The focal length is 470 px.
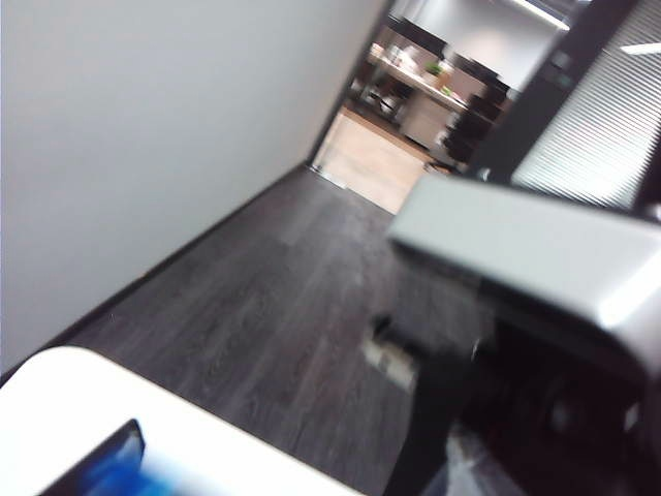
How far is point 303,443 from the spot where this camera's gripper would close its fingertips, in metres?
1.42

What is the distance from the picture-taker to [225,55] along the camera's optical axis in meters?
1.26

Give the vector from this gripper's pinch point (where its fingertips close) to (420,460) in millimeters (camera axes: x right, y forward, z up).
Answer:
(35, 56, -30)

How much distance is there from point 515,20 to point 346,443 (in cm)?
398.5

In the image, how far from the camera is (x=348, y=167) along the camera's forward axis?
3.55 m

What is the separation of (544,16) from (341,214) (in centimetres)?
271.3

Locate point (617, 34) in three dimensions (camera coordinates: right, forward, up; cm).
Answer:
(154.6, 261.3, 119.4)

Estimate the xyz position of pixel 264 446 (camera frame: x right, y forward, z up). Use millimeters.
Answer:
(-92, 581, -244)

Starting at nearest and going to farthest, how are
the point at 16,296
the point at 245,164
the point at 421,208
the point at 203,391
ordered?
the point at 421,208 → the point at 16,296 → the point at 203,391 → the point at 245,164

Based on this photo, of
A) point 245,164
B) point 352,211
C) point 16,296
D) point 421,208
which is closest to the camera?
point 421,208

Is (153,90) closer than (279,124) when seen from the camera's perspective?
Yes

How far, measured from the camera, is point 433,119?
4489mm

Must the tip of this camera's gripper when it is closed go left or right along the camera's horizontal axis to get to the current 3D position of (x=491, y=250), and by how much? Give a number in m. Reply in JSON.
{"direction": "right", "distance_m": 0.043}

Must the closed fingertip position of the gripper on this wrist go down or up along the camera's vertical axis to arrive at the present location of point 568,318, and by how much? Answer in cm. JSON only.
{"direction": "up", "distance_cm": 2.4}

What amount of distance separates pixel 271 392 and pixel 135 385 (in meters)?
0.97

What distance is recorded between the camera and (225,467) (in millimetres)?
534

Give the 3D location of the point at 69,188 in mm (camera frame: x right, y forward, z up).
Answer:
(-553, 968, 125)

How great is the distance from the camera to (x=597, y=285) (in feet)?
0.29

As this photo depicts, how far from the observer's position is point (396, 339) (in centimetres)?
21.7

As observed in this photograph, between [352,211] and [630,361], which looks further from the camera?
[352,211]

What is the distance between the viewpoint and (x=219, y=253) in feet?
6.44

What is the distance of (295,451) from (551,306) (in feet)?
4.63

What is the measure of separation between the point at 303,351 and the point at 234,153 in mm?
764

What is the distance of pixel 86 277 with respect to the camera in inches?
48.32

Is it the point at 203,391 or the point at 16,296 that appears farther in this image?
the point at 203,391

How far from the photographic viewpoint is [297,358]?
1.67 meters

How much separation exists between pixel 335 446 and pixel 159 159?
0.98 meters
